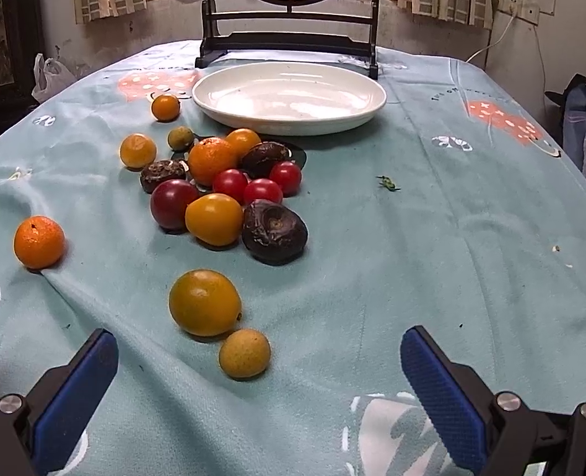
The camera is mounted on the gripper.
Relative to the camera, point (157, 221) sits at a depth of 0.247 meters.
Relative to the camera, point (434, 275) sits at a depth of 0.224 meters.
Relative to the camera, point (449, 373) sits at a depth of 0.083 meters.
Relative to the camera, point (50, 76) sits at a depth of 0.961 meters.
